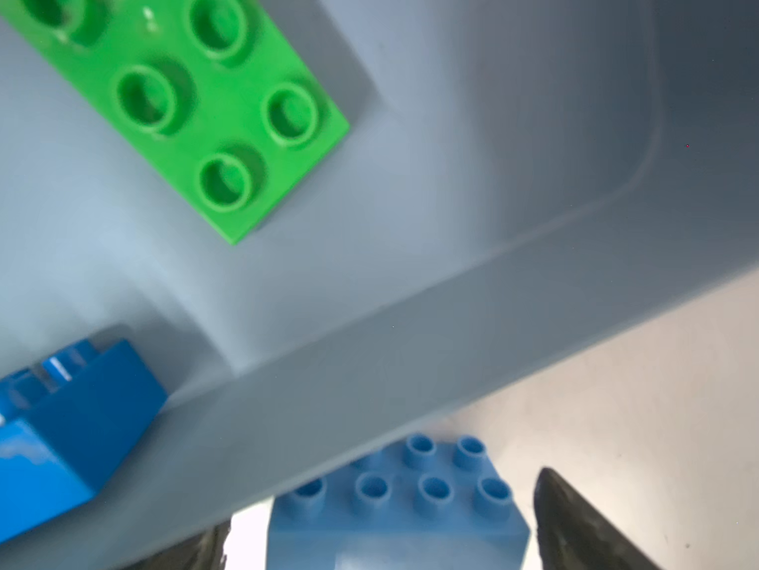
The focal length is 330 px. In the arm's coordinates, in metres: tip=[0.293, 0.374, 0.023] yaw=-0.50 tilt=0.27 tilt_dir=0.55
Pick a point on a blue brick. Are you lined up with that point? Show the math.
Blue brick: at (1, 453)
Where the gripper would land: (372, 455)
Gap right in the image: about -0.071 m
Gap up in the image: about 0.031 m
Image right, in the arm's axes = (cos(yaw), sin(yaw)) = (cos(-0.50), sin(-0.50)) = (0.878, -0.479)
Image up, in the arm's axes = (-sin(yaw), cos(yaw)) = (0.479, 0.878)
Move = gap right * image right + gap up * image up = -0.071 * (0.878, -0.479) + 0.031 * (0.479, 0.878) = (-0.047, 0.061) m
Target = tip + move = (0.293, 0.374) + (-0.047, 0.061) = (0.246, 0.435) m
Length of the move = sqrt((-0.047)^2 + 0.061^2) = 0.077 m
Lined up (within 0.02 m)? 0.077 >= 0.02, so no
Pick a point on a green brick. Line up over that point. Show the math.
Green brick: at (216, 118)
Where the gripper would land: (372, 455)
Gap right in the image: about -0.035 m
Gap up in the image: about 0.088 m
Image right, in the arm's axes = (cos(yaw), sin(yaw)) = (cos(-0.50), sin(-0.50)) = (0.878, -0.479)
Image up, in the arm's axes = (-sin(yaw), cos(yaw)) = (0.479, 0.878)
Move = gap right * image right + gap up * image up = -0.035 * (0.878, -0.479) + 0.088 * (0.479, 0.878) = (0.011, 0.094) m
Target = tip + move = (0.293, 0.374) + (0.011, 0.094) = (0.304, 0.468) m
Length of the move = sqrt(0.011^2 + 0.094^2) = 0.095 m
Lined up already (within 0.02 m)? 0.095 >= 0.02, so no
